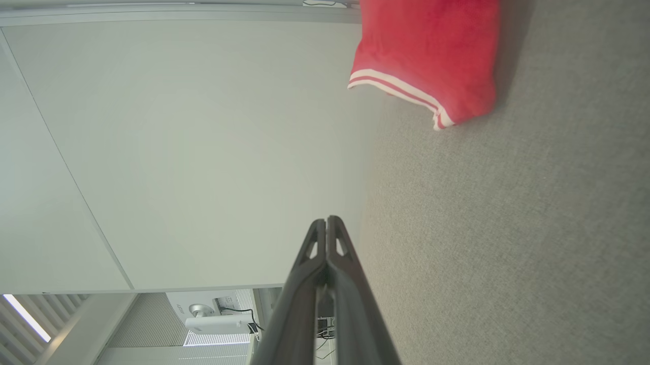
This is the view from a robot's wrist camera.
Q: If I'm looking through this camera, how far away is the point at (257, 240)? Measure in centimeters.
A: 84.8 centimeters
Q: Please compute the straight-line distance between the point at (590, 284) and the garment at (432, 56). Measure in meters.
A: 0.154 meters
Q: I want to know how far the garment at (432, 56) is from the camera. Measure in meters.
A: 0.168 meters
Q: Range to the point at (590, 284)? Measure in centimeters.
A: 11.2 centimeters
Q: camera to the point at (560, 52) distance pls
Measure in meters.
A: 0.120 meters
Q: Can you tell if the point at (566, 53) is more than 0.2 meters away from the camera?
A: no
